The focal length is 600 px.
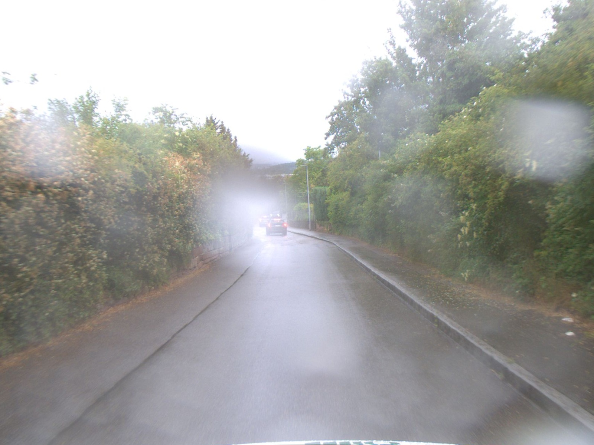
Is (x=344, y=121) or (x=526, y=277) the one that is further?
(x=344, y=121)

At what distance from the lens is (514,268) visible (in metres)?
9.69

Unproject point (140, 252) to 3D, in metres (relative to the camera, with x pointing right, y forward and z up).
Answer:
(-2.98, 11.55, -0.55)

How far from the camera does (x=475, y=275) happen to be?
11367mm

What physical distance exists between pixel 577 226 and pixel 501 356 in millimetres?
2374

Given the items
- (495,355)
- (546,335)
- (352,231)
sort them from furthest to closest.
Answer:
(352,231) → (546,335) → (495,355)

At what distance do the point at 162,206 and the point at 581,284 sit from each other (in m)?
7.54

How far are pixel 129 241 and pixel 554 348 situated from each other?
303 inches

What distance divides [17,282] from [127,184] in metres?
2.86

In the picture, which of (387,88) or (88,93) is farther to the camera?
(387,88)

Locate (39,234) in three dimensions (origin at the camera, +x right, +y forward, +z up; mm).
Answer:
(-2946, 6993, -132)

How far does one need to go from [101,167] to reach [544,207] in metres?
6.37

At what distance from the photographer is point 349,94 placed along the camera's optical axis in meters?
36.6

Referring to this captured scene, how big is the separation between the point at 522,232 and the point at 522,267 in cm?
83

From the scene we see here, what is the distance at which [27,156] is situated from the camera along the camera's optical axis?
6194 millimetres

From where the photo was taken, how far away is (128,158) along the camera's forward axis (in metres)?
9.13

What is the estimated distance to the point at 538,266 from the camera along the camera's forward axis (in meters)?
9.44

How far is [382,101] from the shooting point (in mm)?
23315

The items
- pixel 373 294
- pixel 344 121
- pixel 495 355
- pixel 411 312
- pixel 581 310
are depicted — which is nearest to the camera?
pixel 495 355

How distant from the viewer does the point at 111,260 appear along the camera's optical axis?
1133cm

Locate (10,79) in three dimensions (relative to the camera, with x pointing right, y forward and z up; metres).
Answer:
(-2.07, 4.43, 0.99)

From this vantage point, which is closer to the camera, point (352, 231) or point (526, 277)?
point (526, 277)

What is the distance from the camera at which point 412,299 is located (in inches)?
444
